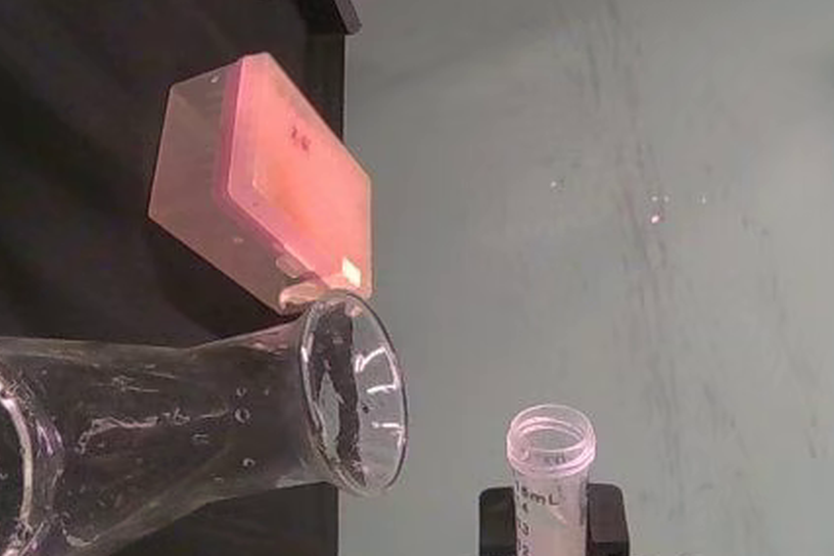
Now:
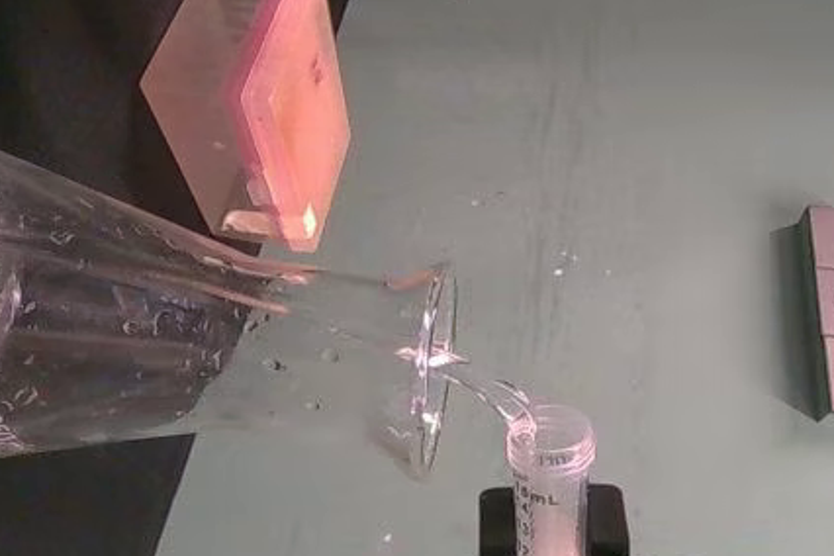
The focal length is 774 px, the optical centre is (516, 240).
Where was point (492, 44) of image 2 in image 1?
[517, 28]
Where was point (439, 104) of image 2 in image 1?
[488, 105]
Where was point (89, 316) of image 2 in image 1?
[49, 451]
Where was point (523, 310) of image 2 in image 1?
[634, 267]
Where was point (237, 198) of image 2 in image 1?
[282, 277]
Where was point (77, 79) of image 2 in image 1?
[85, 235]
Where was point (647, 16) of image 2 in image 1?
out of view
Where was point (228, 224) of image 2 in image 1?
[284, 302]
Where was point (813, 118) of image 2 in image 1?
out of view
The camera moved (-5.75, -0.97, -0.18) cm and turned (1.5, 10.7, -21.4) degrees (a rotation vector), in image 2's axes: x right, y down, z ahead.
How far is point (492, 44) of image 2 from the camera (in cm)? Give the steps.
Match in image 1: (517, 28)
Lens distortion: small
Without the rotation = (517, 28) rotated by (-1.5, -10.7, 21.4) degrees = (449, 36)
Shift in x = 449 - 492 = -43 px
Pixels from centre = 449 - 516 = -67 px
Depth = (focal length · move right - pixels from centre · move ahead) / shift = (774 · (-5.75) - (-67) · (-0.18)) / (-43) = (-4450.5 - 12.06) / (-43) = -4462.56 / (-43) = 103.8 cm
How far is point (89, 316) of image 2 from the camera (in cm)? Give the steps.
Match in image 1: (49, 451)
Lens distortion: small
Without the rotation = (49, 451) rotated by (-1.5, -10.7, 21.4) degrees = (-237, 262)
Shift in x = -237 - 89 = -326 px
Pixels from centre = -237 - 516 = -753 px
Depth = (focal length · move right - pixels from centre · move ahead) / shift = (774 · (-5.75) - (-753) · (-0.18)) / (-326) = (-4450.5 - 135.54) / (-326) = -4586.04 / (-326) = 14.1 cm
